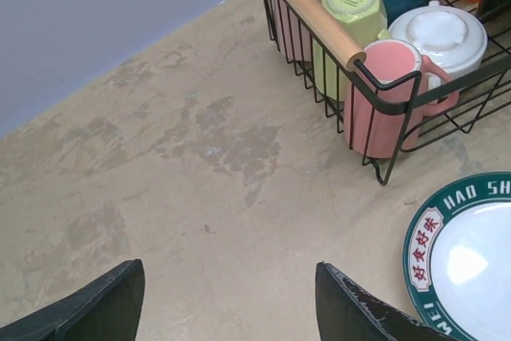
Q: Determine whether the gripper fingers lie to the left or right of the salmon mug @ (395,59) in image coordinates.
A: Left.
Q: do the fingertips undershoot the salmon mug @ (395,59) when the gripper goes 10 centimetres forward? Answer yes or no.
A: Yes.
